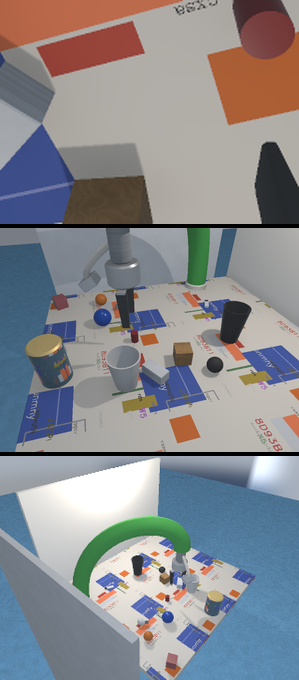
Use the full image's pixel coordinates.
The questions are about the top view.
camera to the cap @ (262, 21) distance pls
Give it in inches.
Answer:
6.5 in
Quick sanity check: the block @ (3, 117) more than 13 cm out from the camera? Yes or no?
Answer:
Yes
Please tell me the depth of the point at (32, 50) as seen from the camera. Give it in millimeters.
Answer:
216 mm
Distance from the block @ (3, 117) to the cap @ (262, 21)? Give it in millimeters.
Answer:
126 mm
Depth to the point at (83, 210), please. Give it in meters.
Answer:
0.249 m
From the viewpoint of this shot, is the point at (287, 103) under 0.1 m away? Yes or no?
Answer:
No
